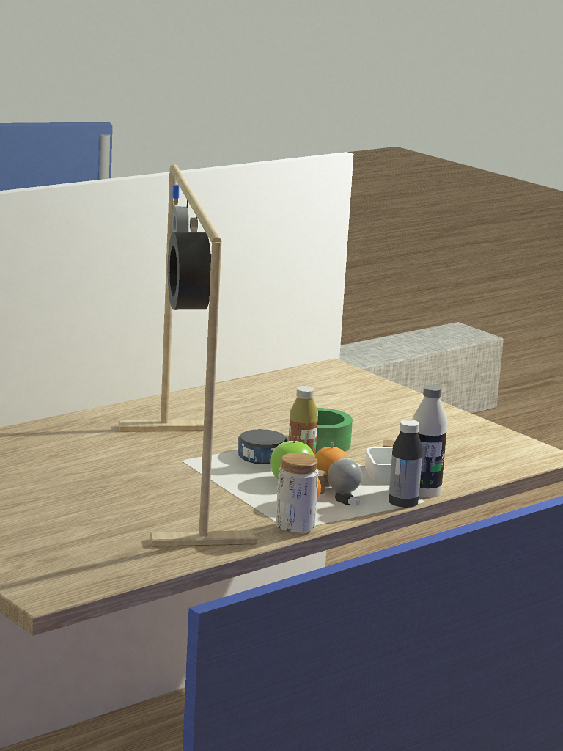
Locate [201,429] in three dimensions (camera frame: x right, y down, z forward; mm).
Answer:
(-141, 95, 3206)

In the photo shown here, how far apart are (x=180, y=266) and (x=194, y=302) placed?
0.06m

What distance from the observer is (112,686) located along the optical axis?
138.25 inches

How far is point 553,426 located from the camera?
5.26m

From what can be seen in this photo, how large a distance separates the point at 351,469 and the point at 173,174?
572mm

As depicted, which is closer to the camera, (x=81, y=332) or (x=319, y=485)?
(x=319, y=485)

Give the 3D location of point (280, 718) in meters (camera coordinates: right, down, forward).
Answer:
(-0.001, 0.432, 2.287)

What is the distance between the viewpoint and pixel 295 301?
354.1cm

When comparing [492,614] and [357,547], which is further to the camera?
[357,547]

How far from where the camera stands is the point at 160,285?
331.3 cm

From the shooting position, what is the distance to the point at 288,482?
2.76 metres

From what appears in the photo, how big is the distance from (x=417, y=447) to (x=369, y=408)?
19.15 inches

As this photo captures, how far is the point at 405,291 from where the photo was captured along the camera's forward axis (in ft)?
21.56

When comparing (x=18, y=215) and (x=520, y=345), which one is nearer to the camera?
(x=18, y=215)

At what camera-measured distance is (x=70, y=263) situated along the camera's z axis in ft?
10.40

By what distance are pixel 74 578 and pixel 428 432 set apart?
0.66m

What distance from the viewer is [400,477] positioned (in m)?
2.90
